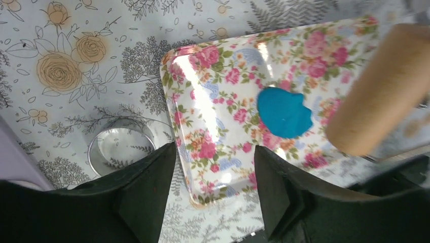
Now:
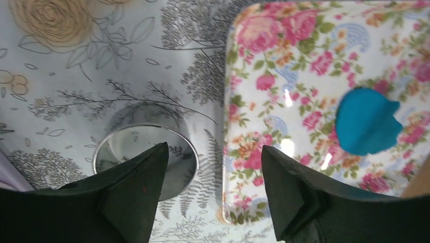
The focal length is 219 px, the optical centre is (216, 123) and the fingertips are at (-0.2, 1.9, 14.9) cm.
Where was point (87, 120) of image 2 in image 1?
[84, 134]
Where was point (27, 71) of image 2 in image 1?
[46, 107]
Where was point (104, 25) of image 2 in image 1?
[88, 75]
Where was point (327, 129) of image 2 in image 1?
[255, 121]
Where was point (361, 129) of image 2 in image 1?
[281, 117]
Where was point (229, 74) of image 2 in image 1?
[167, 92]
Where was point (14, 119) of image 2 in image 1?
[39, 139]
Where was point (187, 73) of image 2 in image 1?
[143, 95]
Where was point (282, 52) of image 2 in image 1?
[202, 73]
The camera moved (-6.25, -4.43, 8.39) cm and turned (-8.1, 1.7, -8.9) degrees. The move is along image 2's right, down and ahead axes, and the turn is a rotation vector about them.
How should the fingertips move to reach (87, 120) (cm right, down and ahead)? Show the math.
Same point in image 1: (84, 134)
Lens distortion: small
Without the rotation = (84, 134) rotated by (8.1, -1.7, 8.9) degrees = (76, 81)
Disparity in y = 81 - 120 = -39 px
Pixels from centre = 81 - 123 = -42 px
Depth = (focal length × move down - pixels from centre × move ahead) / disparity = (219 × (-4.43) - (-42) × 8.39) / (-39) = (-970.17 - (-352.38)) / (-39) = -617.79 / (-39) = 15.8 cm
Right of the camera = (x - centre x) × depth / focal length = (87 - 216) × 15.8 / 219 = -9.3 cm
Down from the camera = (y - centre y) × depth / focal length = (120 - 123) × 15.8 / 219 = -0.2 cm
From the fingertips = (right, down, depth) - fingertips = (-9.3, -0.2, 15.8) - (-0.2, 1.9, 14.9) = (-9.1, -2.1, 0.9) cm
Would the fingertips close on that exact spot? no
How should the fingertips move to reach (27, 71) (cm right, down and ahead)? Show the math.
Same point in image 1: (46, 107)
Lens distortion: small
Without the rotation = (46, 107) rotated by (8.1, -1.7, 8.9) degrees = (37, 46)
Disparity in y = 46 - 71 = -25 px
Pixels from centre = 46 - 123 = -77 px
Depth = (focal length × move down - pixels from centre × move ahead) / disparity = (219 × (-4.43) - (-77) × 8.39) / (-25) = (-970.17 - (-646.03)) / (-25) = -324.14 / (-25) = 13.0 cm
Right of the camera ≈ -11.4 cm
Down from the camera ≈ -3.2 cm
From the fingertips = (right, down, depth) - fingertips = (-11.4, -3.2, 13.0) - (-0.2, 1.9, 14.9) = (-11.2, -5.1, -1.9) cm
Would the fingertips close on that exact spot? no
